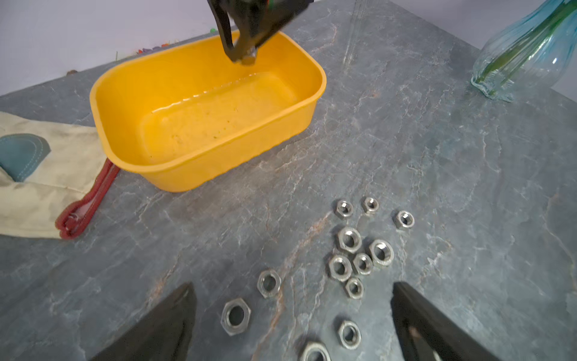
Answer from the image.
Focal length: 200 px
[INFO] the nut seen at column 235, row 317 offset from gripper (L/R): left 2.0 inches
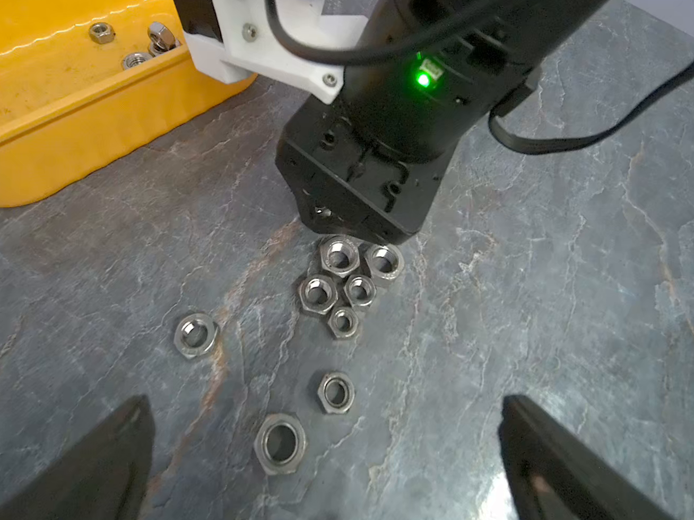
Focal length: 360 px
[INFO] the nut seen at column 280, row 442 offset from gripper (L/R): left 0.8 inches
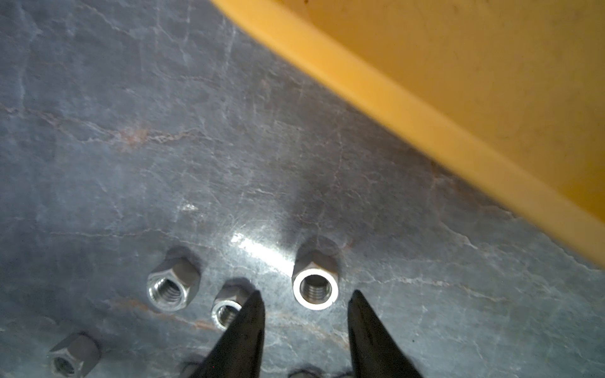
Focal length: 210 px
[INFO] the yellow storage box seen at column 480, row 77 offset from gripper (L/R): right 2.8 inches
